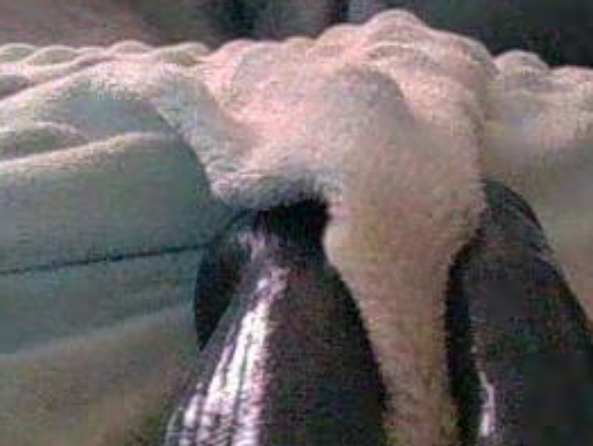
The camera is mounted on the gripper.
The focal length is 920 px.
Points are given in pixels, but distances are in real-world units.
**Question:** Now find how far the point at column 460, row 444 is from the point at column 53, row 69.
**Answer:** 11.1 cm

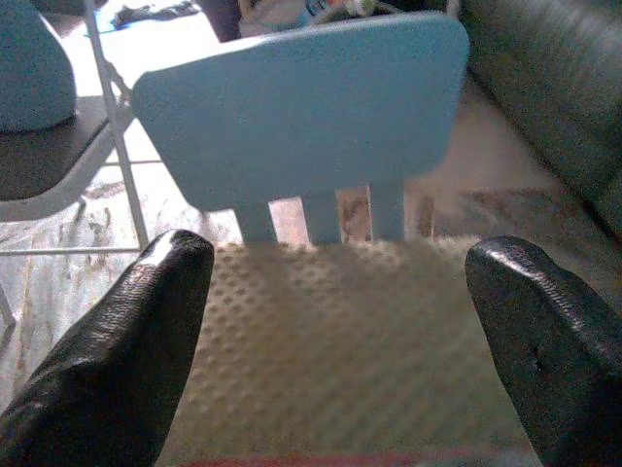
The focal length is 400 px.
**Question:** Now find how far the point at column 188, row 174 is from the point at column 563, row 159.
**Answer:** 88.7 cm

